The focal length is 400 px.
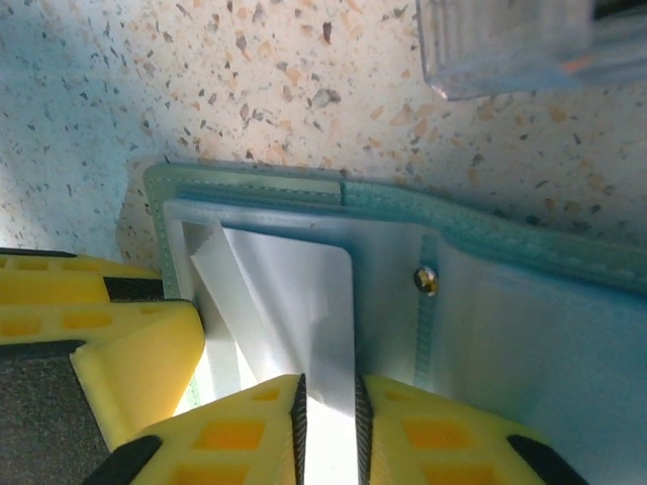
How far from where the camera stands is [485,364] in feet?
0.23

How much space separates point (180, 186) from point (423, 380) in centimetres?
7.9

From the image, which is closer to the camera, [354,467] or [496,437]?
[496,437]

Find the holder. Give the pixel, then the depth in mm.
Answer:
[405,202], 81 mm

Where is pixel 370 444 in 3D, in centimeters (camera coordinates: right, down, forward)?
(0.8, 3.4, 6.7)

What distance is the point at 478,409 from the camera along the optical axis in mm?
72

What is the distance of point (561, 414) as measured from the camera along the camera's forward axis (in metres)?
0.06

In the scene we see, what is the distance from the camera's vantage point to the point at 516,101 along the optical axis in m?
0.07

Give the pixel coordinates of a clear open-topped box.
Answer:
(505, 39)

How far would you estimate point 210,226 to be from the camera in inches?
3.96

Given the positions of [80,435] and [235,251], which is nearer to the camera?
[80,435]

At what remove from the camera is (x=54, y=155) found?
5.00 inches

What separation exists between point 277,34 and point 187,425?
0.248 feet

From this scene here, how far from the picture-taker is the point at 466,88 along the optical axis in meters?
0.07

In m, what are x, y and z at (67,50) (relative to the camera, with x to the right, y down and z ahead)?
(-0.070, -0.053, 0.106)

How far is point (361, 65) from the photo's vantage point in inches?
2.97

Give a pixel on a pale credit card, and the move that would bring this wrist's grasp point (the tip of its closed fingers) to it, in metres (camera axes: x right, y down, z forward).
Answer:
(302,303), offset (-0.007, -0.021, 0.000)

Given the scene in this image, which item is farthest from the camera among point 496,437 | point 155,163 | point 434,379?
point 155,163

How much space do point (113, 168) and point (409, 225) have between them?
9.1 cm

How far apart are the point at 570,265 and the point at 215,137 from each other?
0.267 ft
